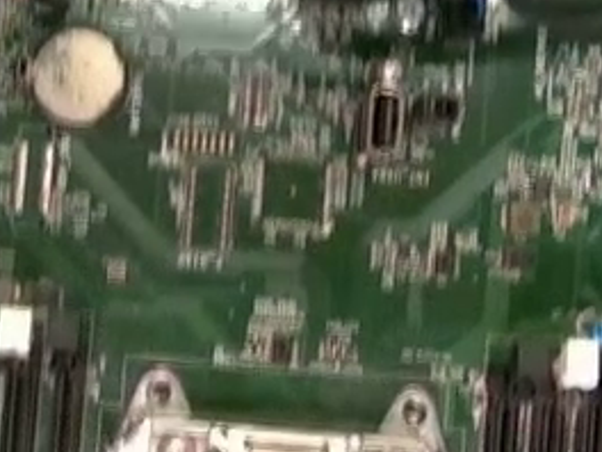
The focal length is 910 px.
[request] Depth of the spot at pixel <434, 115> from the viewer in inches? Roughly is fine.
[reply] In this image, the depth of the spot at pixel <434, 115> is roughly 8 inches.
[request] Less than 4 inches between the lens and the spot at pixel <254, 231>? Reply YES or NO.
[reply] NO.
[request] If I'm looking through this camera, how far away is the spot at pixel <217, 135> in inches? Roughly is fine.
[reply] The z-distance from the camera to the spot at pixel <217, 135> is 8 inches.
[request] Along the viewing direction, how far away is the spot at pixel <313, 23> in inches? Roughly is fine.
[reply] Along the camera's viewing axis, the spot at pixel <313, 23> is 8 inches out.
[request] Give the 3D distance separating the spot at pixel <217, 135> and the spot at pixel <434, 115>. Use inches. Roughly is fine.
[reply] Straight-line distance, the spot at pixel <217, 135> to the spot at pixel <434, 115>: 2 inches.
